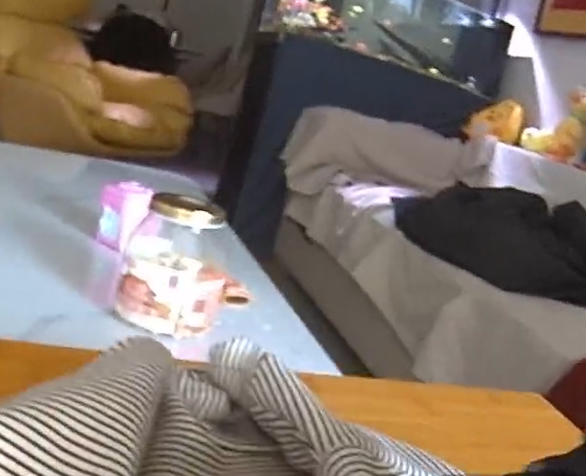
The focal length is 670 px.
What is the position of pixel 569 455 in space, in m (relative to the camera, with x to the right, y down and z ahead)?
(0.104, 0.078, 0.227)

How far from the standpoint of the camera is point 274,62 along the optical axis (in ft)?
8.02

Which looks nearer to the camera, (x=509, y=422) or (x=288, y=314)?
(x=509, y=422)

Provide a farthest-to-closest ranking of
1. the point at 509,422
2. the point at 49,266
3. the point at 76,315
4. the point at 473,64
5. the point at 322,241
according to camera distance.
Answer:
1. the point at 473,64
2. the point at 322,241
3. the point at 49,266
4. the point at 76,315
5. the point at 509,422

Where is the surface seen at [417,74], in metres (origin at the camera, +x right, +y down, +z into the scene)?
(0.490, -0.653, 2.584)

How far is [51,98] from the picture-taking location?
6.969ft

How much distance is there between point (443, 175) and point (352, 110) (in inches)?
16.82

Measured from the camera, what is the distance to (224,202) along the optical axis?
108.47 inches

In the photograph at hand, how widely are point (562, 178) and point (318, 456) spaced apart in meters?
2.00

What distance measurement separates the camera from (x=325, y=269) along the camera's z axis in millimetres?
2064

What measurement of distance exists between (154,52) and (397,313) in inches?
105.74

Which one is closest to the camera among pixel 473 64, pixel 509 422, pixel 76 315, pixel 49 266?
pixel 509 422

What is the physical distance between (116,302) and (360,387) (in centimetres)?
38.2

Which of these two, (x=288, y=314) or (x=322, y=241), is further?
(x=322, y=241)

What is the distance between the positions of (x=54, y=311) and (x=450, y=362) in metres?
0.85

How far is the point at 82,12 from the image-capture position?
2.72 meters

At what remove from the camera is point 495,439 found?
42.4cm

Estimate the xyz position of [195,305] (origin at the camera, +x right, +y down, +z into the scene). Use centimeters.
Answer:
(-10.5, 7.2, 72.1)

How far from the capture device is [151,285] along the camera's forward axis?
70.4 centimetres

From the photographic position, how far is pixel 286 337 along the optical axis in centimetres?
82.1

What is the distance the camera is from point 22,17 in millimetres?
2404

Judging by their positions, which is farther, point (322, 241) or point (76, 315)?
point (322, 241)

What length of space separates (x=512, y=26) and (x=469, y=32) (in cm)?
20.2
